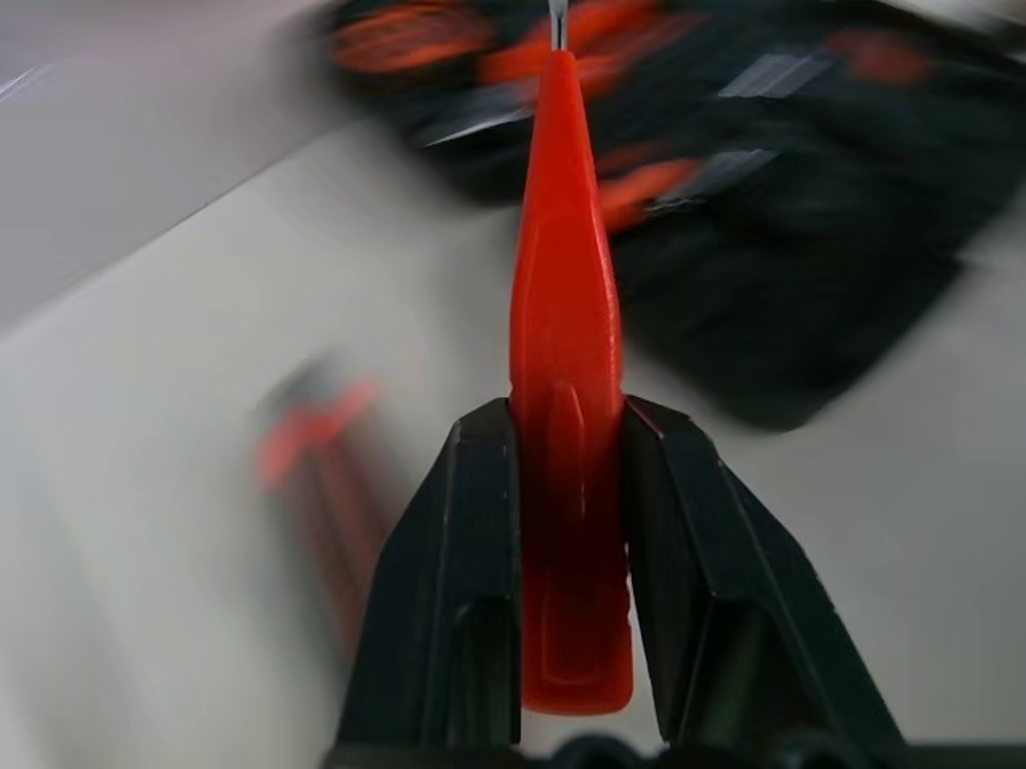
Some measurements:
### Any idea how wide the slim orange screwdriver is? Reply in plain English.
Best guess: 15 mm.

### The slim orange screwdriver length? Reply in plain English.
109 mm end to end.

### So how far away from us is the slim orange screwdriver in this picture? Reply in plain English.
About 86 mm from the camera.

